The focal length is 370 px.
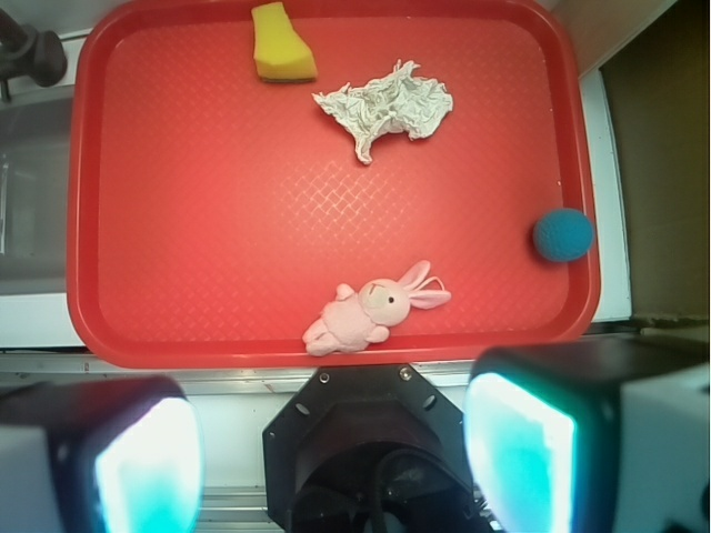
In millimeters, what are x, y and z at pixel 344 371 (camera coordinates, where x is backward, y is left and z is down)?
(-261, -5, 71)

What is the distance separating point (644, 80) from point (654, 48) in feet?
0.083

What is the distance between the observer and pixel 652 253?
27.7cm

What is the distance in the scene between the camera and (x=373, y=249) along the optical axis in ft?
0.941

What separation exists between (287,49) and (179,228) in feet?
0.520

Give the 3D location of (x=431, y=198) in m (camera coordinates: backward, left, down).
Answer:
(-0.291, -0.075, -0.059)

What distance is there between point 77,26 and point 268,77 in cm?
18.8

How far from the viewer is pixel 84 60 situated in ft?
0.919

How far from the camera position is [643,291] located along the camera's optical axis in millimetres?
287

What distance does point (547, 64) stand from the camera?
30.1cm

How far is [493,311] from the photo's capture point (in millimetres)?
287

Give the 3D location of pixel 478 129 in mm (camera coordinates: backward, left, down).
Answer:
(-295, -115, -117)

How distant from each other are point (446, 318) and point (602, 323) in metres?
0.137

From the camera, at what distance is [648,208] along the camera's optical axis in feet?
0.911

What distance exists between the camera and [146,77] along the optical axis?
29.0 cm

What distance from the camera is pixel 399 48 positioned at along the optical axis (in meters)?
0.298

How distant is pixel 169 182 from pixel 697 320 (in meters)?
0.413

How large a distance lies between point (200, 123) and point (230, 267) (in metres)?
0.119
